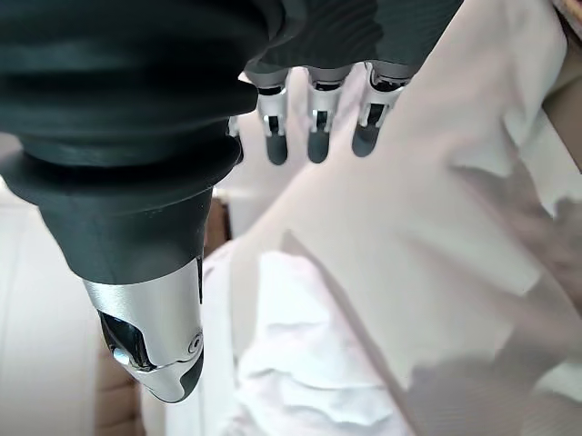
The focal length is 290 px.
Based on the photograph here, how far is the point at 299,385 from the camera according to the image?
317 mm

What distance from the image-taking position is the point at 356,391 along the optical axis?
28.6 cm

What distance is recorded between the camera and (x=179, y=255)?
8.1 centimetres

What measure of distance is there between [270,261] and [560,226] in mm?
337

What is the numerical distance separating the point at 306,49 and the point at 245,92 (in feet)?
0.105

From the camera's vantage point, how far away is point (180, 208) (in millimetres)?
73

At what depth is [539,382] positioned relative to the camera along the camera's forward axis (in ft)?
0.873

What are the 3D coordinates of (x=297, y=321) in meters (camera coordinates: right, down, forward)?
(0.022, 0.111, 0.352)

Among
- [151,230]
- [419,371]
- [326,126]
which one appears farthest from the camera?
[419,371]

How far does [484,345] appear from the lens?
0.271 metres

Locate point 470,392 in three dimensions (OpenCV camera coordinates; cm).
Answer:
(17.3, 14.8, 26.2)

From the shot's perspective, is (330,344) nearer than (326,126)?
No

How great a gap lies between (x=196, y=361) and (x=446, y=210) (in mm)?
290

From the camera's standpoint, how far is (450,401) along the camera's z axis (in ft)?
0.864

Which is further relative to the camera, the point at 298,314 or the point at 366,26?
the point at 298,314

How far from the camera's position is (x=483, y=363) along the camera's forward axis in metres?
0.268

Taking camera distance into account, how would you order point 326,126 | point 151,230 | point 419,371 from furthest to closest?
1. point 419,371
2. point 326,126
3. point 151,230

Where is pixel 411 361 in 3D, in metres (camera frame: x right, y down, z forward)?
(0.129, 0.128, 0.283)

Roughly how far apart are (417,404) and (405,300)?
9.6 cm

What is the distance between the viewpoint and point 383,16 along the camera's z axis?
7.8 centimetres

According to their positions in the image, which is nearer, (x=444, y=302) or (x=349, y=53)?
(x=349, y=53)

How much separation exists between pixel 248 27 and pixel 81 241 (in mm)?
63

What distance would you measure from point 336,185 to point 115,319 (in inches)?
12.88
